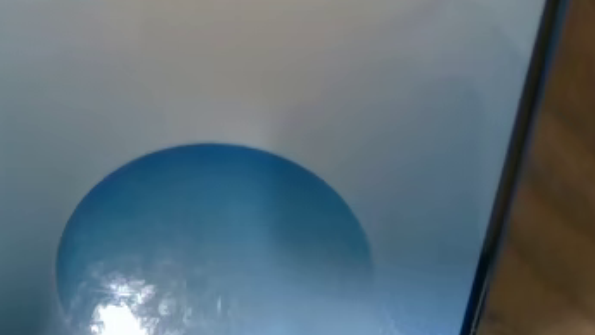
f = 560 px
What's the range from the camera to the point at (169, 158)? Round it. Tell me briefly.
It's roughly 7 centimeters from the lens.

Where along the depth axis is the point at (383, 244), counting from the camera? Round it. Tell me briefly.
It's 7 centimeters away.

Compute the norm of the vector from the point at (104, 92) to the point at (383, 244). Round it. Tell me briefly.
It comes to 4 centimeters.

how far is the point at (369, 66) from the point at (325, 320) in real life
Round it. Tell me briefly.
I'd say 4 centimeters.

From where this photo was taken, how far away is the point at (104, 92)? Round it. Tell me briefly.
Around 6 centimeters.

